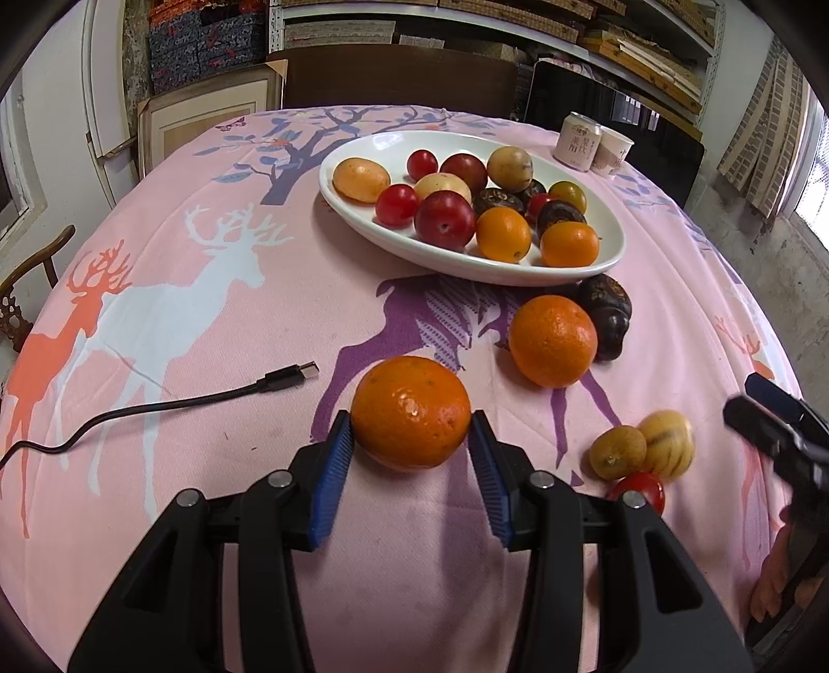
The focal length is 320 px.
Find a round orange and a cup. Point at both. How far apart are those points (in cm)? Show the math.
Round orange: pixel (410, 407), depth: about 9.9 cm
Cup: pixel (614, 146), depth: about 36.3 cm
Gap in the image plane: about 47.2 cm
Depth gap = 36.3 - 9.9 = 26.4 cm
Total distance = sqrt(gap in the image plane^2 + depth gap^2) = sqrt(47.2^2 + 26.4^2) = 54.1 cm
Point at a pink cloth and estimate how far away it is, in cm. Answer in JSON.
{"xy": [413, 585], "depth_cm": 9.5}
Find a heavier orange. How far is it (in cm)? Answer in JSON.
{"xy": [568, 244], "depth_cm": 17.5}
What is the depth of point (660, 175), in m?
0.969
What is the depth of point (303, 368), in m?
0.143
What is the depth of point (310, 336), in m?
0.160
